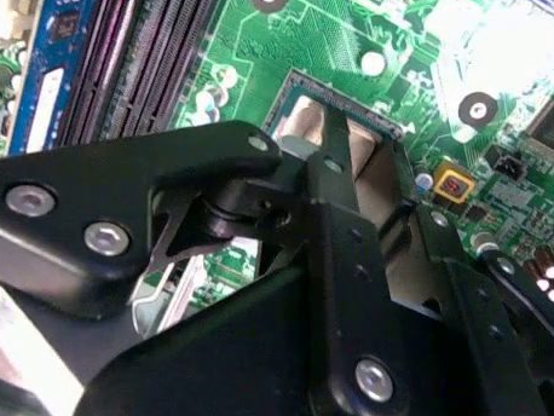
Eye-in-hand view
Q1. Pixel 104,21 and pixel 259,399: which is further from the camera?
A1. pixel 104,21

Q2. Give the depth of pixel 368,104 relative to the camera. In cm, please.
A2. 15.3

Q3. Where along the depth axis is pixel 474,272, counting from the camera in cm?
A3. 10.2

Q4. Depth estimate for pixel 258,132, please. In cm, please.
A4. 11.6

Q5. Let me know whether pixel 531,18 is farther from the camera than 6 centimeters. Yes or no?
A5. yes

